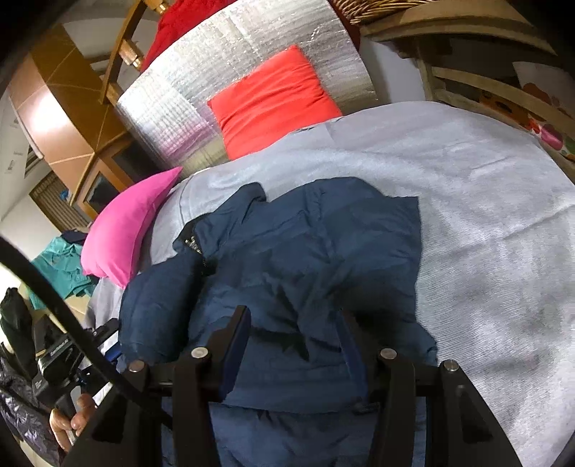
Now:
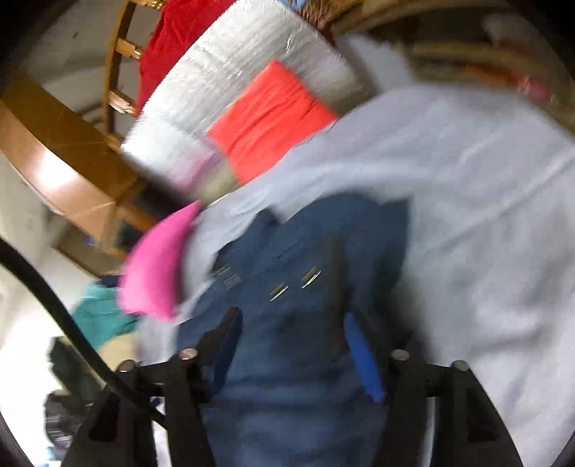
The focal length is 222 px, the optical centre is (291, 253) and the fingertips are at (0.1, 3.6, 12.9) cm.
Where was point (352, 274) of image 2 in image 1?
[345, 264]
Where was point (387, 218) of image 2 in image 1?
[395, 212]
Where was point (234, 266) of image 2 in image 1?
[206, 239]
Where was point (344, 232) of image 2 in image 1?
[341, 219]
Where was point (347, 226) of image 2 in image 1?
[346, 214]
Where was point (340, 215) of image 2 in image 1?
[339, 201]
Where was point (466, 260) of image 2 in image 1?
[469, 273]
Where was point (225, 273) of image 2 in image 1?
[196, 245]
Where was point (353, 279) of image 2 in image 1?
[345, 270]
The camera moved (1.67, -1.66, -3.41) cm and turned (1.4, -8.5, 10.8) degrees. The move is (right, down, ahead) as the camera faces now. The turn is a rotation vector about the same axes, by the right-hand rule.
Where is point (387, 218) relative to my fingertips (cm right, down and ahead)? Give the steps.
In image 1: (395, 212)
Lens distortion: small
Corrected for the turn = (395, 212) rotated by (-1.4, 8.5, -10.8) degrees = (427, 191)
Shift in x = 427 - 387 = 40 px
Pixels from centre = 427 - 291 = 136 px
Depth = (focal length * move right - pixels from centre * move ahead) / shift = (222 * 1.67 - 136 * (-3.41)) / 40 = (370.74 - (-463.76)) / 40 = 834.5 / 40 = 20.9 cm
Right of the camera ~ 9.9 cm
Down from the camera ~ -3.5 cm
From the fingertips = (right, down, depth) - fingertips = (9.9, -3.5, 20.9) - (0.1, 3.6, 12.9) = (9.8, -7.1, 8.0) cm
Between the fingers? no
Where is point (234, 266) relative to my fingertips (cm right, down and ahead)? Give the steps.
In image 1: (206, 239)
Lens distortion: small
Corrected for the turn = (206, 239) rotated by (-1.4, 8.5, -10.8) degrees = (241, 257)
Shift in y = 257 - 266 = -9 px, too small to triangulate
Depth ~ 35.8 cm
Right of the camera ~ -9.4 cm
Down from the camera ~ 2.2 cm
From the fingertips = (right, down, depth) - fingertips = (-9.4, 2.2, 35.8) - (0.1, 3.6, 12.9) = (-9.5, -1.4, 22.9) cm
Between the fingers? no
